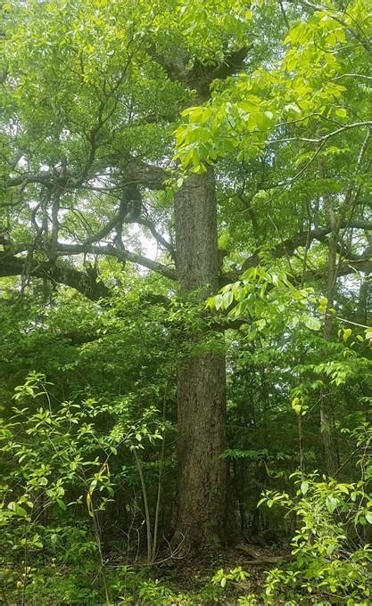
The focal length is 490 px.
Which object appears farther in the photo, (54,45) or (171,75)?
(171,75)

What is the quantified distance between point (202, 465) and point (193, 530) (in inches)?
28.7

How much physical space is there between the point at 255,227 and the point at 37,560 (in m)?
4.76

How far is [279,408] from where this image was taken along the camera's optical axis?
6.80 meters

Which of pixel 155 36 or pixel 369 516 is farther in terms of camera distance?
pixel 155 36

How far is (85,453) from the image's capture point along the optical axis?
4691 mm

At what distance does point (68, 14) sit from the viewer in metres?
4.79

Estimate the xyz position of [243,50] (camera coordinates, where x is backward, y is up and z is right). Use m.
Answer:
(-6.93, 3.59, 0.81)

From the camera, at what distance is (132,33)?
4996 millimetres

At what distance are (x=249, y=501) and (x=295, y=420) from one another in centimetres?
150

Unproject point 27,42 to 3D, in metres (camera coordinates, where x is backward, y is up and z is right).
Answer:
(-4.82, 2.58, -1.57)

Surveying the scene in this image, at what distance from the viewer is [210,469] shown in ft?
19.4

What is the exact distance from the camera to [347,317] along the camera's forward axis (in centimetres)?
667

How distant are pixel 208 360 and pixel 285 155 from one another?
2617mm

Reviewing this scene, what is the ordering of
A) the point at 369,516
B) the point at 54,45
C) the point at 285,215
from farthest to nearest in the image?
the point at 285,215 > the point at 54,45 > the point at 369,516

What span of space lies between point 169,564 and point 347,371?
356 cm

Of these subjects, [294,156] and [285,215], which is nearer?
[294,156]

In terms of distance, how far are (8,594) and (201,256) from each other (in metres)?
4.38

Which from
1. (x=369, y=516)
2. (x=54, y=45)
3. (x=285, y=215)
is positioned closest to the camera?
(x=369, y=516)

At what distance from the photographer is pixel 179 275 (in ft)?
21.6

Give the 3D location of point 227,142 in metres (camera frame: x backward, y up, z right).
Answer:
(-2.85, 0.94, 0.24)

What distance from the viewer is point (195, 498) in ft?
19.0

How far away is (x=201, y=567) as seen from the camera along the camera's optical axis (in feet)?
17.6
